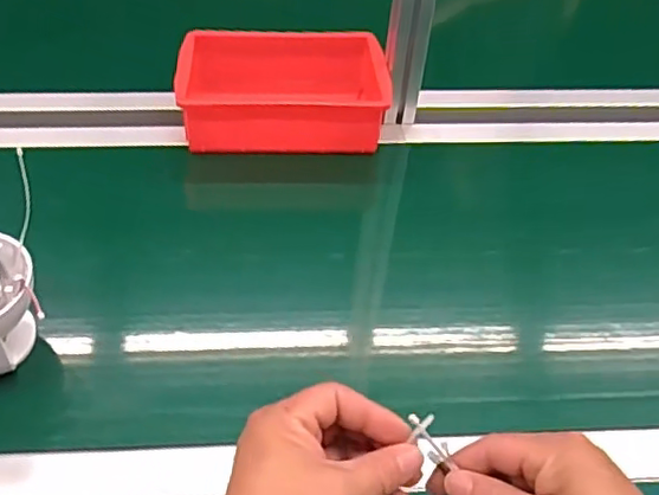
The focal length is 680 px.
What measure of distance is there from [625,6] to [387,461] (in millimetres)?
1793

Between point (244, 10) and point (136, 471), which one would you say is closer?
point (136, 471)

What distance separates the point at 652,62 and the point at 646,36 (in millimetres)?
80

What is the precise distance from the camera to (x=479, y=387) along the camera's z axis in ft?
1.861

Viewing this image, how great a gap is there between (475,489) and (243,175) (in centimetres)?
56.9

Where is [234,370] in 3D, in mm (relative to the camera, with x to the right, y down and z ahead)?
(-79, 102, 568)

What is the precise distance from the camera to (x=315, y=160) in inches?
34.42

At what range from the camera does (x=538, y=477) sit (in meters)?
0.357

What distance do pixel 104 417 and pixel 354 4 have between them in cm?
93.2

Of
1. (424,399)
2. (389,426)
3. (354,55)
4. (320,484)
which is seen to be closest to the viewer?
(320,484)

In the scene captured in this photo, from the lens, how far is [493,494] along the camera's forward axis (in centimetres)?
36.7

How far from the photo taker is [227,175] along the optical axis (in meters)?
0.857

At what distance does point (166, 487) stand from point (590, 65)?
174.0 centimetres

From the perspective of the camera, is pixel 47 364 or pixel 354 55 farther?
pixel 354 55

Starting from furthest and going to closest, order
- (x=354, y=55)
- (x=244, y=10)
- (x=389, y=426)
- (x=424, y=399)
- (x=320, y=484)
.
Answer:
(x=244, y=10), (x=354, y=55), (x=424, y=399), (x=389, y=426), (x=320, y=484)

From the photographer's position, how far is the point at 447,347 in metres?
0.600

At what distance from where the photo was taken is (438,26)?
1.813 metres

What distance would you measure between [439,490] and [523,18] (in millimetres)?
1697

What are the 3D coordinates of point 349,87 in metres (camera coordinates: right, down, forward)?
(0.026, -0.209, 0.895)

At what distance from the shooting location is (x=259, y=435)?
1.167 feet

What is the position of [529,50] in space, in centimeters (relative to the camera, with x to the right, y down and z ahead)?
(54.9, -54.2, 191.1)

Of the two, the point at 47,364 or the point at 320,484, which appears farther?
the point at 47,364

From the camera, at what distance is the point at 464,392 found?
1.847 ft
